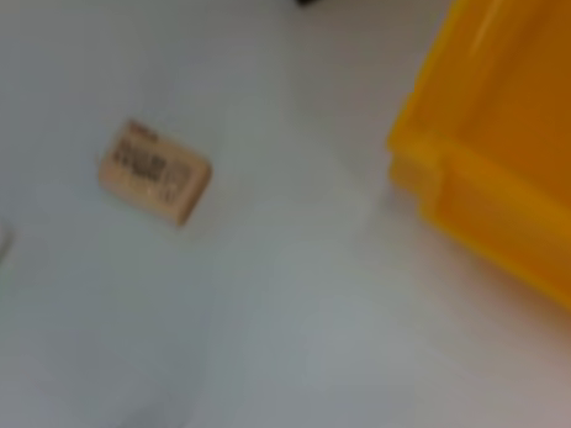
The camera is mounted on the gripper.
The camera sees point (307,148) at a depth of 25.5 centimeters.
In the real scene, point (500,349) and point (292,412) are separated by 6.7 centimeters, point to point.
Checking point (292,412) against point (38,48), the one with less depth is point (292,412).
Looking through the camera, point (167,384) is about 23.2 centimeters away.
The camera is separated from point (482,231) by 21.0 centimeters.
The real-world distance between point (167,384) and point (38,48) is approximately 12.7 centimeters.
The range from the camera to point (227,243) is 24.6 centimeters.
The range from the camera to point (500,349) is 23.5 centimeters.
